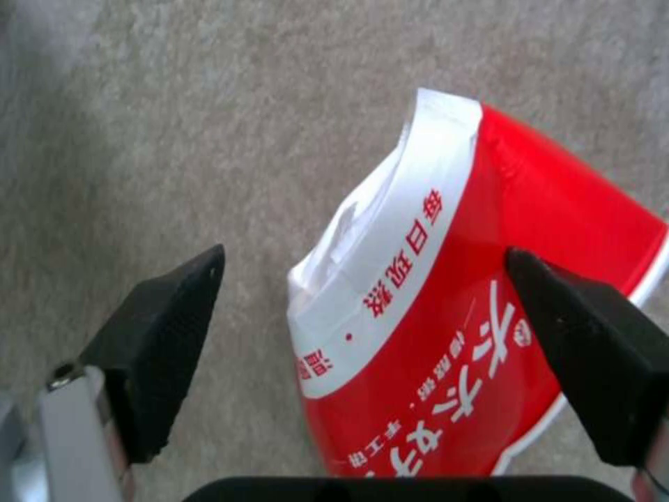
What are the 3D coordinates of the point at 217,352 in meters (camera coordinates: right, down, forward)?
(-0.062, 0.041, 0.176)

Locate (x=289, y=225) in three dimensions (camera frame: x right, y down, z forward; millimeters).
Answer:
(-23, -8, 168)

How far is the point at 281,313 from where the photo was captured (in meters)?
0.170

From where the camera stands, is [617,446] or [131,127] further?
[131,127]

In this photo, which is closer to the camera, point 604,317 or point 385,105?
point 604,317

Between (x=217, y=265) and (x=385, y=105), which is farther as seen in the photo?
(x=385, y=105)

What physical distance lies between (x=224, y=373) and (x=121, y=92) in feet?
0.403

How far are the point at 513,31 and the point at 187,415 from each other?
0.690 feet

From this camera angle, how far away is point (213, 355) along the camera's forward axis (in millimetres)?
177

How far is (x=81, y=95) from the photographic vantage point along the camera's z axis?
0.183 m

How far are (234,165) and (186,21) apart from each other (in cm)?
6.0

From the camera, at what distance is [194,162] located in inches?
6.87

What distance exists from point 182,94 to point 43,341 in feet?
0.431

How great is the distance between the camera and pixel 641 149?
14.5cm

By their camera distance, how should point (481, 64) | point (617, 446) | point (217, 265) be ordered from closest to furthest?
point (617, 446) < point (217, 265) < point (481, 64)

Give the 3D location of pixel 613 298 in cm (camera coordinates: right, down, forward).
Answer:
(7.2, 1.0, 8.9)

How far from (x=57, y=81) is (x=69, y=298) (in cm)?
8.8

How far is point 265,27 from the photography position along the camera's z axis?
16.6 cm

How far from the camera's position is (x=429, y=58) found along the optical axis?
0.509 feet

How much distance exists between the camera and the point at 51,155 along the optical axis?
187 millimetres

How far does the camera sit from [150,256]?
7.10 inches

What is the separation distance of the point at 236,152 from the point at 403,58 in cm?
8.6

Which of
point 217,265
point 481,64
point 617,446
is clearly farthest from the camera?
point 481,64
